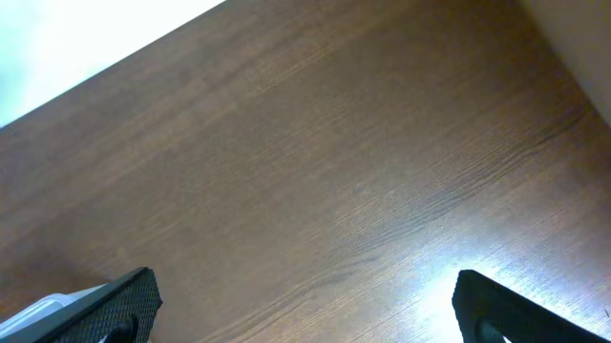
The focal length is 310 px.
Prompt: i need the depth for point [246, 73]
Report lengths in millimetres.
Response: Roughly 437 millimetres.

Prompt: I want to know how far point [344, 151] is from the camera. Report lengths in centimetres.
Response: Somewhere near 42.4 centimetres.

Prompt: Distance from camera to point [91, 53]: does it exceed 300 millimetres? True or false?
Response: true

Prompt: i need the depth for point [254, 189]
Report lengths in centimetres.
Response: It's roughly 41.9 centimetres from the lens.

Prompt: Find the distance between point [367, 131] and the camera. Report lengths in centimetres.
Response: Depth: 42.8 centimetres.

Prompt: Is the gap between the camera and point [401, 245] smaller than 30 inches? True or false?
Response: true

